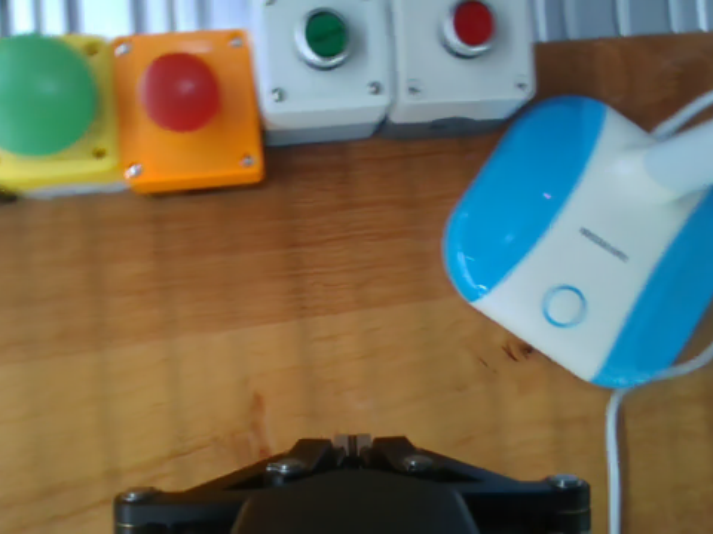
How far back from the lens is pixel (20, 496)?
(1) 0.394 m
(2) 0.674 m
(1) 0.394 m
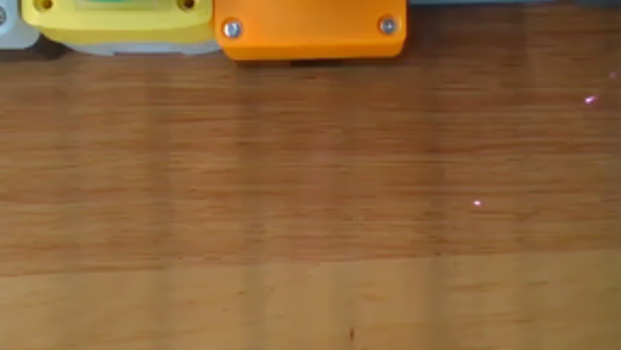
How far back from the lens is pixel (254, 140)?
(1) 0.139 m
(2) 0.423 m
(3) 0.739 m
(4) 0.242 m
(2) 0.423 m
